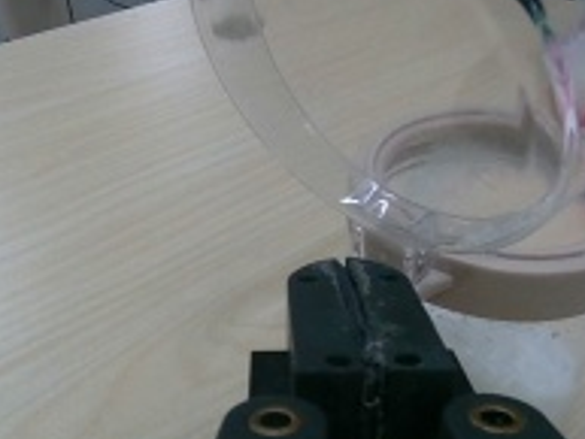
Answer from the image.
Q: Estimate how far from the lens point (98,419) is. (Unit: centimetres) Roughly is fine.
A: 22 cm, roughly.
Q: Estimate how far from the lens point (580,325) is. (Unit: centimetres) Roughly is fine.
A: 16 cm, roughly.
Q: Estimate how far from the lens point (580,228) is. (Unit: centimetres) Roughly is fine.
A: 17 cm, roughly.
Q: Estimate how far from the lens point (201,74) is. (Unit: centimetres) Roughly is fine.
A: 44 cm, roughly.
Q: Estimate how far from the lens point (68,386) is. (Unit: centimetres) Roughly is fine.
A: 23 cm, roughly.
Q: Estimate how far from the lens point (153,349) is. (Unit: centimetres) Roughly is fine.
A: 25 cm, roughly.
